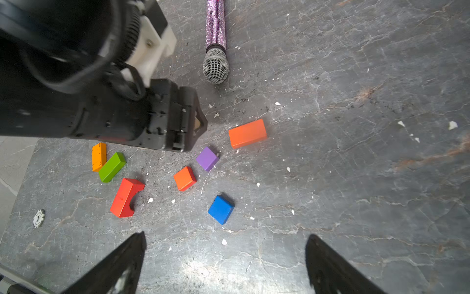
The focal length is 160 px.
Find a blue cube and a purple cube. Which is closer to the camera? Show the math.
Blue cube: at (221, 208), depth ≈ 25.2 cm
Purple cube: at (208, 158), depth ≈ 28.1 cm
Comparison: 25.2 < 28.1
Closer to the camera: blue cube
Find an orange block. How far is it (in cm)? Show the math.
Pixel: (247, 134)
Edge pixels: (230, 139), (265, 128)
Size in pixels = √((265 − 230)² + (139 − 128)²) = 37 px
Real size ≈ 6.0 cm
Depth = focal length × real size / size in pixels = 160 × 6.0 / 37 = 25.9 cm
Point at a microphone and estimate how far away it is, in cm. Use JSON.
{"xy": [216, 63], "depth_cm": 28.9}
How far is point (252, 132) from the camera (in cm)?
26.6
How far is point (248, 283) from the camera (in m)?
0.229
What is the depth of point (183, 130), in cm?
17.5
